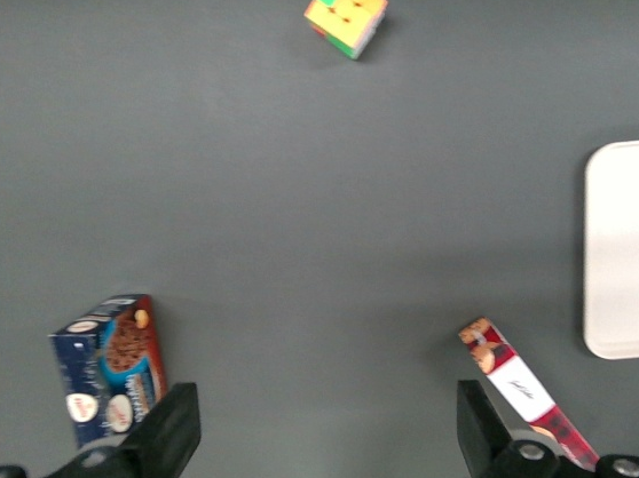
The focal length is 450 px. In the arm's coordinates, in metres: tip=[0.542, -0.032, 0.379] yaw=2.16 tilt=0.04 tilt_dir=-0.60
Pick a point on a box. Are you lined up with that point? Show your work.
Box: pixel (108, 349)
Going straight down, the gripper lands at: (356, 227)
Offset right in the picture ≈ -0.254 m
Offset up in the picture ≈ -0.109 m
Picture right, in the arm's axes = (cos(yaw), sin(yaw)) = (cos(2.16), sin(2.16)) = (-0.556, 0.831)
Picture up, in the arm's axes = (-sin(yaw), cos(yaw)) = (-0.831, -0.556)
Move = offset right · picture right + offset up · picture up = -0.254 · (-0.556, 0.831) + (-0.109) · (-0.831, -0.556) = (0.232, -0.150) m
Goal = tip + move = (0.542, -0.032) + (0.232, -0.150) = (0.774, -0.182) m
Length of the move = √(0.232² + (-0.150)²) = 0.276 m
Lined up (within 0.02 m)? 0.276 ≥ 0.02, so no
